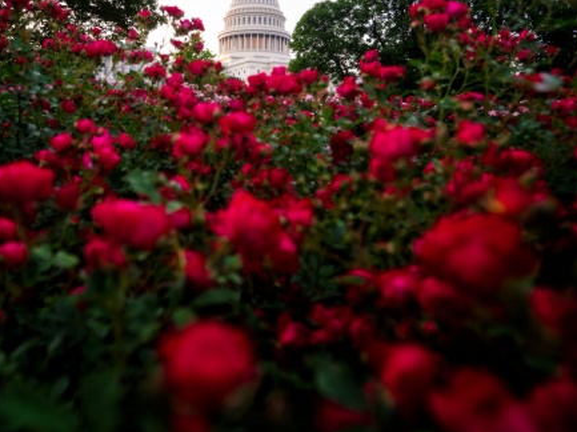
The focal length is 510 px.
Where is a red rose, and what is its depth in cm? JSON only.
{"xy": [475, 252], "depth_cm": 24.8}
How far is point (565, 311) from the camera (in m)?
0.25
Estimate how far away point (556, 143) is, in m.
0.35
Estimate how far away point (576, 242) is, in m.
0.29
